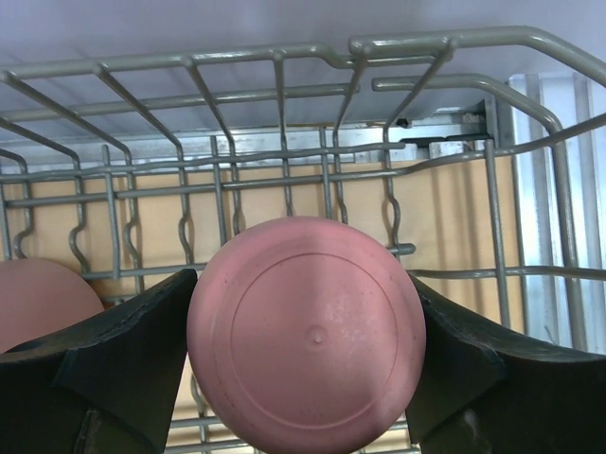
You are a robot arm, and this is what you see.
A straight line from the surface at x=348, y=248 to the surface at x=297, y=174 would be 11.7 cm long.
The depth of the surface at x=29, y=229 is 20.5 cm.
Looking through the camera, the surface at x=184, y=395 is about 20.7 cm away.
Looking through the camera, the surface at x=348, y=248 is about 10.1 cm away.
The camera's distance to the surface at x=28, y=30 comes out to 13.4 cm.
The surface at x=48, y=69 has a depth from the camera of 11.6 cm.
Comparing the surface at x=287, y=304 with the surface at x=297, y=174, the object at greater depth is the surface at x=297, y=174.
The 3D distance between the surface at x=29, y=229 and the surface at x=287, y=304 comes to 18.4 cm.
